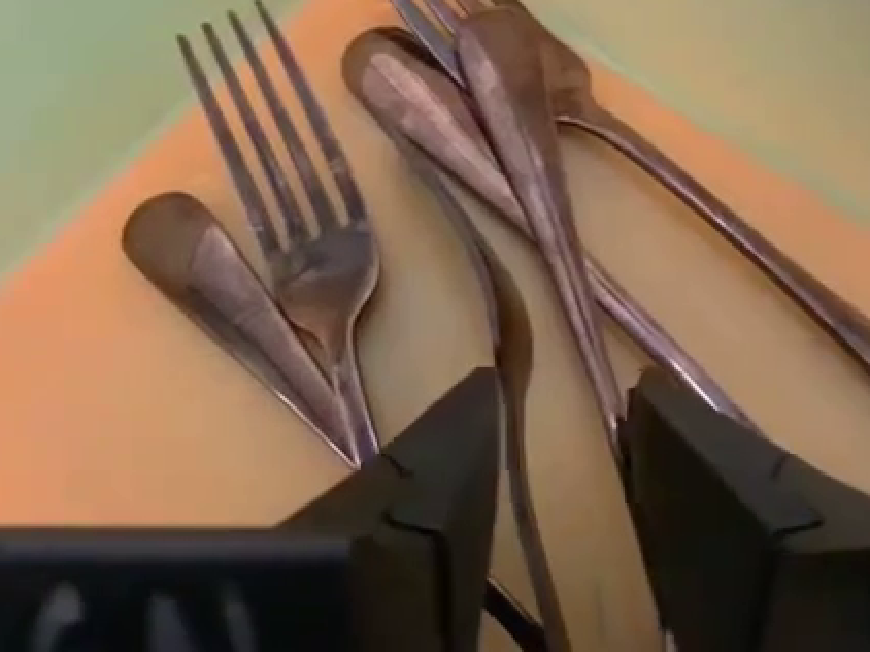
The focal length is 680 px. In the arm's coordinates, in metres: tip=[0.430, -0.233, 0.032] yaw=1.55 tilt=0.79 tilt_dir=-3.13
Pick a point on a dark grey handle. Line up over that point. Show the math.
Dark grey handle: pixel (518, 395)
Spot straight below the gripper: (557, 426)
Error right in the picture ≈ -0.007 m
Error up in the picture ≈ 0.006 m
Picture right, in the arm's axes = (cos(yaw), sin(yaw)) = (cos(1.55), sin(1.55)) = (0.021, 1.000)
Picture up, in the arm's axes = (-sin(yaw), cos(yaw)) = (-1.000, 0.021)
Move = error right × picture right + error up × picture up = -0.007 × (0.021, 1.000) + 0.006 × (-1.000, 0.021) = (-0.006, -0.007) m
Target = tip + move = (0.430, -0.233) + (-0.006, -0.007) = (0.424, -0.240) m
Distance to move = √((-0.006)² + (-0.007)²) = 0.009 m
Already lined up (within 0.02 m)? 0.009 < 0.02, so yes
